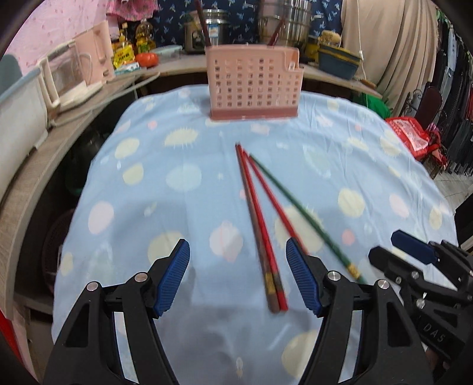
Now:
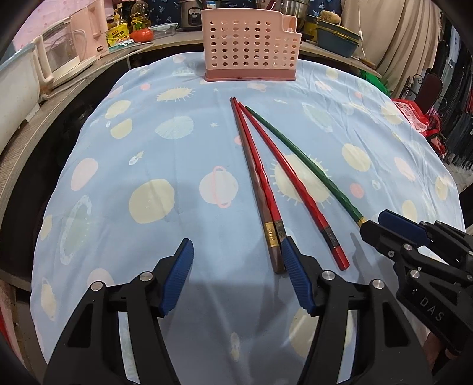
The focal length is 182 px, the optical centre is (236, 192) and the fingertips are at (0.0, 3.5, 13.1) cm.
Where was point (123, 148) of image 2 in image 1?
[136, 196]
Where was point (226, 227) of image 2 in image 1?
[233, 278]
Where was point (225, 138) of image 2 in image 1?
[230, 191]
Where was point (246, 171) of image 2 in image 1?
[250, 227]
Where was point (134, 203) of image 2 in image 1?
[152, 253]
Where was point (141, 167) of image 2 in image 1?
[155, 218]
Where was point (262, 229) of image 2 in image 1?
[262, 280]
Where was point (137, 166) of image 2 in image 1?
[151, 217]
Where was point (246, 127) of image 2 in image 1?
[250, 179]
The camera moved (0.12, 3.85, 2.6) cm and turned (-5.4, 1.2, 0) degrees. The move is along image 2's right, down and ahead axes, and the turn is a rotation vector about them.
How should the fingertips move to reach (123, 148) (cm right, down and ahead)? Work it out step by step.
Match in image 1: (136, 196)
Lens distortion: too large to triangulate
Depth by eye ≈ 18.4 cm
Right of the camera ≈ -13.6 cm
Down from the camera ≈ -5.2 cm
Offset = (right, down, depth) - fingertips = (-13.6, -5.2, 18.4) - (0.0, 3.5, 13.1) = (-13.6, -8.7, 5.3) cm
Would the fingertips close on that exact spot? no
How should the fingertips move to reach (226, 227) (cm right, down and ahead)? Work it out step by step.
Match in image 1: (233, 278)
Lens distortion: too large to triangulate
Depth by eye ≈ 14.2 cm
Right of the camera = (x - centre x) × depth / focal length = (226 - 236) × 14.2 / 182 = -0.8 cm
Down from the camera = (y - centre y) × depth / focal length = (227 - 192) × 14.2 / 182 = 2.7 cm
Offset = (right, down, depth) - fingertips = (-0.8, 2.7, 14.2) - (0.0, 3.5, 13.1) = (-0.8, -0.8, 1.1) cm
Would the fingertips close on that exact spot? maybe
